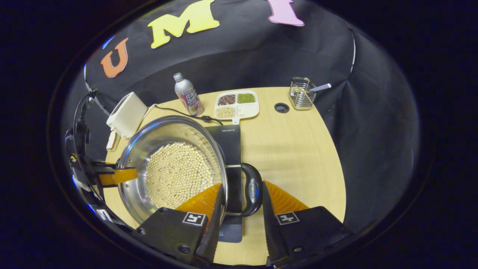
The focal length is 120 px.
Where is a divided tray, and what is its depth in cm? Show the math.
Position in the image: (236, 104)
Opposite edges: (214, 109), (259, 105)
Size in pixels = √((259 − 214)² + (109 − 105)²) = 45 px
Actual size ≈ 16.1 cm
Depth = focal length × actual size ÷ size in pixels = 120 × 16.1 ÷ 45 = 42.9 cm
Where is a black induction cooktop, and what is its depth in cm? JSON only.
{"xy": [230, 140], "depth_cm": 29.3}
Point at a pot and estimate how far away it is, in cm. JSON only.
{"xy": [138, 149], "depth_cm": 20.6}
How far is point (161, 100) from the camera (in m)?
0.604
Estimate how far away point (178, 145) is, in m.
0.236
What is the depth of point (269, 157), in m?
0.303
